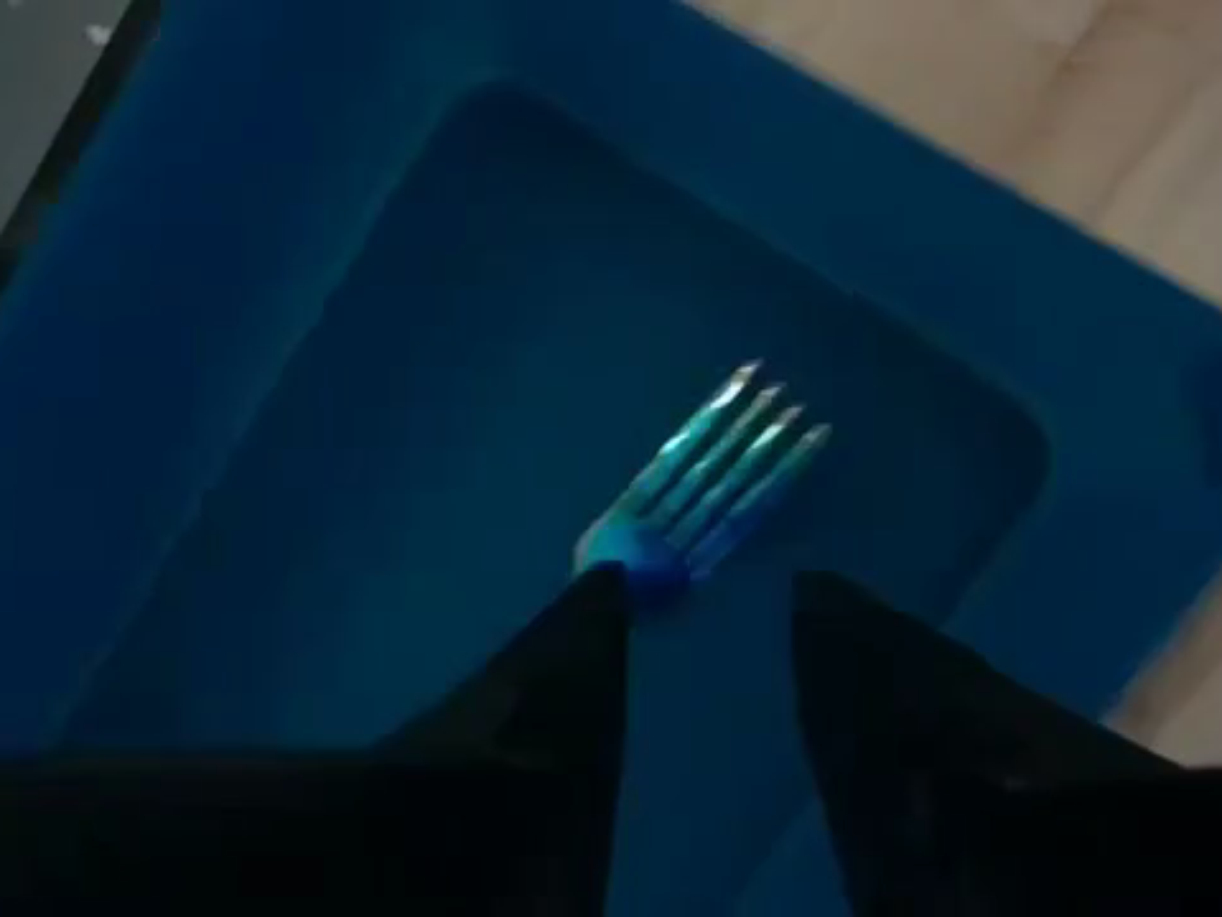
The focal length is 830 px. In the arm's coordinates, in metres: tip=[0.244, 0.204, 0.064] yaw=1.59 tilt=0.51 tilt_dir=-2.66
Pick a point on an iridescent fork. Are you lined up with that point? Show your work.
Iridescent fork: at (703, 495)
Going straight down, the gripper lands at: (784, 586)
Offset right in the image ≈ -0.017 m
Offset up in the image ≈ 0.020 m
Image right, in the arm's axes = (cos(yaw), sin(yaw)) = (cos(1.59), sin(1.59)) = (-0.019, 1.000)
Image up, in the arm's axes = (-sin(yaw), cos(yaw)) = (-1.000, -0.019)
Move = offset right × image right + offset up × image up = -0.017 × (-0.019, 1.000) + 0.020 × (-1.000, -0.019) = (-0.020, -0.017) m
Target = tip + move = (0.244, 0.204) + (-0.020, -0.017) = (0.224, 0.187) m
Length of the move = √((-0.020)² + (-0.017)²) = 0.026 m
Lined up (within 0.02 m)? 0.026 ≥ 0.02, so no
